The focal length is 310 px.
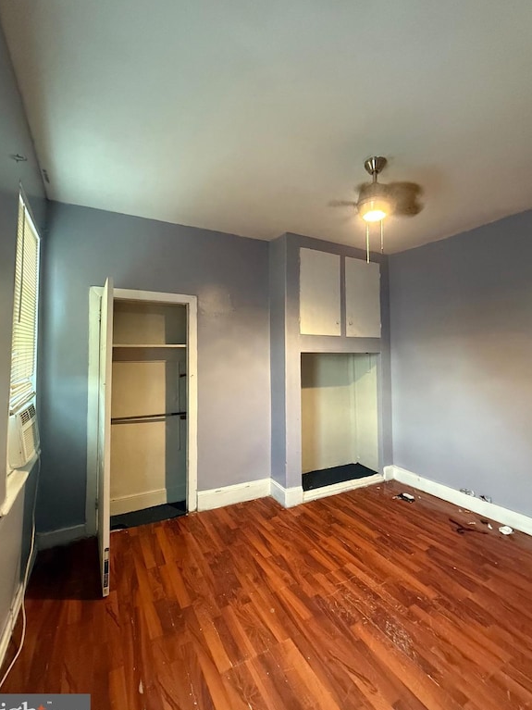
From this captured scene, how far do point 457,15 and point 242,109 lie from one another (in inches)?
34.2

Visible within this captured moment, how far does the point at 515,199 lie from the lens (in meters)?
2.30

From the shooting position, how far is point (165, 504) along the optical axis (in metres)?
2.99

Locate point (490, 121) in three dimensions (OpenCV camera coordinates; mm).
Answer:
(1117, -1167, 1502)

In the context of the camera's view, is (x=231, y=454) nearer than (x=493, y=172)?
No

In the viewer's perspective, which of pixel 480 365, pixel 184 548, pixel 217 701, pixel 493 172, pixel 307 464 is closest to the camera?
pixel 217 701

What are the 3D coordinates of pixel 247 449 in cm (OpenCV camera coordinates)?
(-19, 91, 305)

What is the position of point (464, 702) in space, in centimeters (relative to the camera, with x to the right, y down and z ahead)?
(81, 141, 134)

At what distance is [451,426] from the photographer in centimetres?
307

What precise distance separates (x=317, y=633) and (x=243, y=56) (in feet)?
8.69

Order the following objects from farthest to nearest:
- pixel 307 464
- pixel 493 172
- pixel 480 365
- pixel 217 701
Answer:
1. pixel 307 464
2. pixel 480 365
3. pixel 493 172
4. pixel 217 701

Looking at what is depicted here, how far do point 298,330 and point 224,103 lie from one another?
1940mm

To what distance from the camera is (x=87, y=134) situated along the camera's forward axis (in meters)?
1.57

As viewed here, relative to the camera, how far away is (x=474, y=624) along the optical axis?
1.72m

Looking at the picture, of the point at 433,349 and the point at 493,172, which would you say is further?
the point at 433,349

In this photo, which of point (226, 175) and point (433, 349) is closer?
point (226, 175)

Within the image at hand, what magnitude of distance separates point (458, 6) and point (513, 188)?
62.3 inches

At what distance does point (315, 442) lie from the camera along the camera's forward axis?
383 centimetres

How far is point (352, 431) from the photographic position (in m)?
4.07

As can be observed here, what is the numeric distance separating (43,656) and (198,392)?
1.77 meters

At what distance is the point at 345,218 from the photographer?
2.62 m

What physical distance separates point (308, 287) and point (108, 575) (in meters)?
2.69

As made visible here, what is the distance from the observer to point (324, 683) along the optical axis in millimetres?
1392
